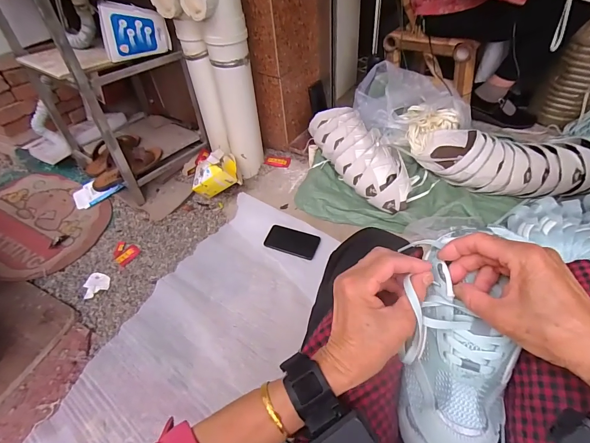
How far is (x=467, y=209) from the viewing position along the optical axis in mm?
842

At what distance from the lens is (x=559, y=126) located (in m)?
1.035

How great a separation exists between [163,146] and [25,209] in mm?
519

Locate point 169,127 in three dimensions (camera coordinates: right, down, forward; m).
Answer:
(-0.513, -0.388, 1.361)

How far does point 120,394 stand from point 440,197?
92.2 centimetres

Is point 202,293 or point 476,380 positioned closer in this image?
point 476,380

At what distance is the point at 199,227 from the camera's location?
1079mm

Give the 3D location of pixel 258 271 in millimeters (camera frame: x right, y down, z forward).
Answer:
(-100, 137, 923)

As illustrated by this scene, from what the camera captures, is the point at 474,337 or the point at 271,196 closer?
the point at 474,337

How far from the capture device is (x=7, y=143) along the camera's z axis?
4.183ft

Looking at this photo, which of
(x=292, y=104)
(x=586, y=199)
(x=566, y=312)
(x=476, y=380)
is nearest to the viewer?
(x=566, y=312)

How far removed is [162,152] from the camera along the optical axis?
1.172 meters

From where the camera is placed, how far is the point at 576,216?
27.70 inches

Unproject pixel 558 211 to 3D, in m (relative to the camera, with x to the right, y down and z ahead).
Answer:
(0.579, -0.022, 0.701)

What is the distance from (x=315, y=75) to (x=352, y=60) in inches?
10.79

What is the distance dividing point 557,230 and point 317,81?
33.23 inches

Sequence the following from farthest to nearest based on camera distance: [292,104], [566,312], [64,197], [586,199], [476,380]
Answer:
1. [64,197]
2. [292,104]
3. [586,199]
4. [476,380]
5. [566,312]

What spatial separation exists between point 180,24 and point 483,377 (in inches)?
40.39

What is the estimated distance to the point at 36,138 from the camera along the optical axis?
130.7cm

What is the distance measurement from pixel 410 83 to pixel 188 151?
0.816 meters

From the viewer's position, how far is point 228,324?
85.6 centimetres

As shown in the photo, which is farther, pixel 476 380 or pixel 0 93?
pixel 0 93

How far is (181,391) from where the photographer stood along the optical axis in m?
0.771
